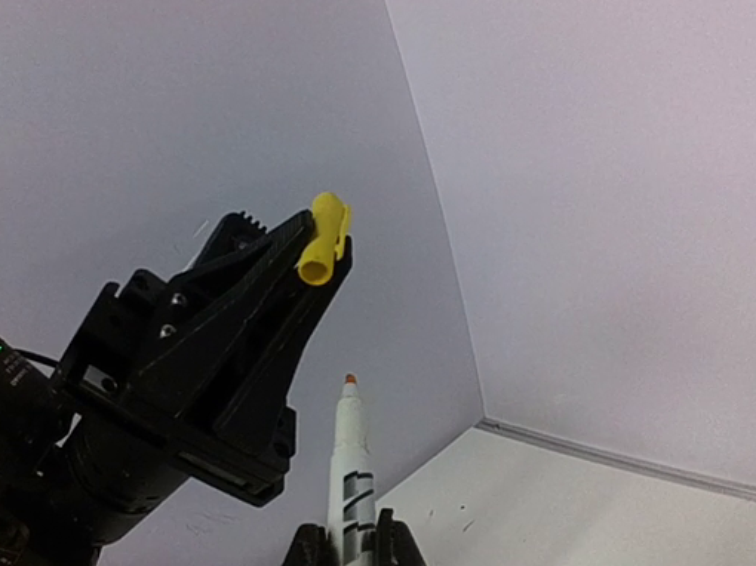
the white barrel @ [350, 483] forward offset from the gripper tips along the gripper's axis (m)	0.012
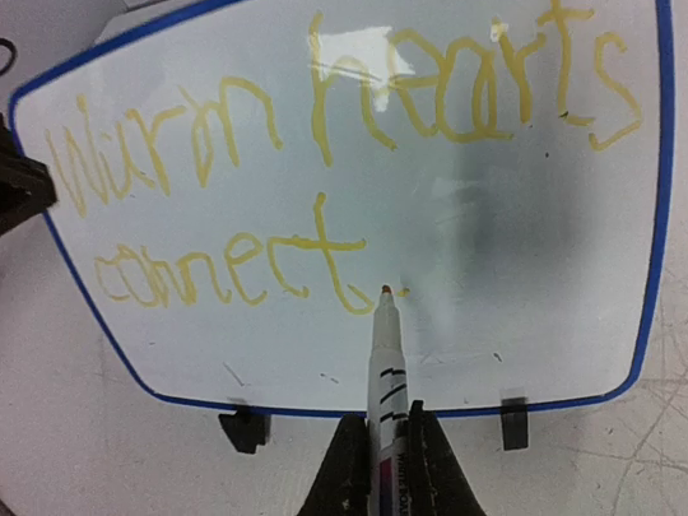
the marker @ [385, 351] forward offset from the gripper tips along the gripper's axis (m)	0.021
